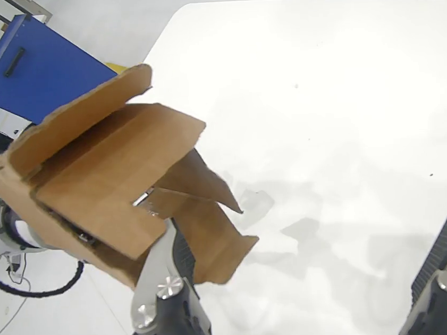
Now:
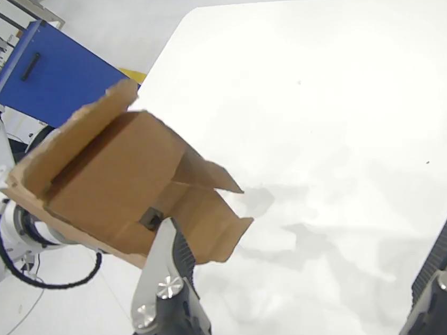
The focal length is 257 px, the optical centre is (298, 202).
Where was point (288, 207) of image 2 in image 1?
[282, 207]
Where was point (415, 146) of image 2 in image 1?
[410, 147]
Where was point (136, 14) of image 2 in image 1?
[126, 8]
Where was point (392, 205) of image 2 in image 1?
[387, 206]
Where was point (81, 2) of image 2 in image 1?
out of view
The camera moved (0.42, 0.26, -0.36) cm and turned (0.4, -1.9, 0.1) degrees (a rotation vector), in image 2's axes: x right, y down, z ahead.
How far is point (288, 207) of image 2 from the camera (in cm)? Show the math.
In image 1: (282, 207)
Lens distortion: small
Without the rotation = (282, 207) rotated by (-0.4, 1.9, -0.1) degrees = (291, 209)
Shift in x = 291 − 288 = 3 px, too small to triangulate
Estimated depth ≈ 36.5 cm
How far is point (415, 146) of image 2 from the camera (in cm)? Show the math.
In image 1: (410, 147)
Lens distortion: small
Without the rotation = (410, 147) rotated by (-0.4, 1.9, -0.1) degrees = (420, 148)
Shift in x = 420 − 415 = 5 px, too small to triangulate
Estimated depth ≈ 31.3 cm
